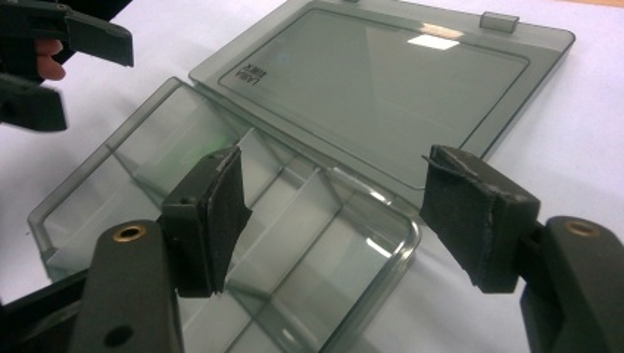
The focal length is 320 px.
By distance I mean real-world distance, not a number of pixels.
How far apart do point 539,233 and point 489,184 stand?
0.57 inches

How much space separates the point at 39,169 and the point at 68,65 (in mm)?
168

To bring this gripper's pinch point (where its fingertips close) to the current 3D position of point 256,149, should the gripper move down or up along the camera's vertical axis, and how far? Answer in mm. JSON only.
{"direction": "up", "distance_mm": 21}

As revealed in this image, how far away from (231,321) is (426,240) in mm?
100

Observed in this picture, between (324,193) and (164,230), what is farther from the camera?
(324,193)

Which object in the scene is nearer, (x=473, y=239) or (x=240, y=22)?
(x=473, y=239)

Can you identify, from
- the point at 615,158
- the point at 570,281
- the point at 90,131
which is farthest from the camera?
the point at 90,131

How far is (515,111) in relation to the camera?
16.6 centimetres

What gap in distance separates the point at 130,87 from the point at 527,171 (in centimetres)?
34.1

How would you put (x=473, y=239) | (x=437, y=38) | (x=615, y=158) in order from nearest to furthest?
(x=473, y=239), (x=615, y=158), (x=437, y=38)

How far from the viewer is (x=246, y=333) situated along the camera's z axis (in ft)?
0.523

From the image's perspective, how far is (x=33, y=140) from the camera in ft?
1.100

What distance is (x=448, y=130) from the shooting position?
0.174 meters

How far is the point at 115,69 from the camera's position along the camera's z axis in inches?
13.78

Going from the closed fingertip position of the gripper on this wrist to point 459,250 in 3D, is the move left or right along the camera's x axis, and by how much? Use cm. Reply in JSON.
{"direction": "right", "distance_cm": 3.0}

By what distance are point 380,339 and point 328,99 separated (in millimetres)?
146

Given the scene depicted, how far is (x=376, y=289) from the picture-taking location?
0.113 m

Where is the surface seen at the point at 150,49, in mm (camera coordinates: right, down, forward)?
(-174, -138, 345)

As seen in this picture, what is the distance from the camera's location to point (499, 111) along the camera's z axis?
0.556 ft

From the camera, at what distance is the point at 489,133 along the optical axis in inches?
6.51

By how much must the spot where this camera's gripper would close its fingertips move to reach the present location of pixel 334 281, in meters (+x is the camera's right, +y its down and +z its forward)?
(0.003, 0.045, 0.045)

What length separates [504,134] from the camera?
163 millimetres

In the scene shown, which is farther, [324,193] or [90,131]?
[90,131]

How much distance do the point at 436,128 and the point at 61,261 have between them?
220 mm

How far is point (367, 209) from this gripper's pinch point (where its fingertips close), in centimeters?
6.1

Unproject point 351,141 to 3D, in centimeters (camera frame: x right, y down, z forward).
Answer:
(2.4, -2.1, 19.3)

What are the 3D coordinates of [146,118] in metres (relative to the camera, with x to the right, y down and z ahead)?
(-0.114, -0.040, 0.220)
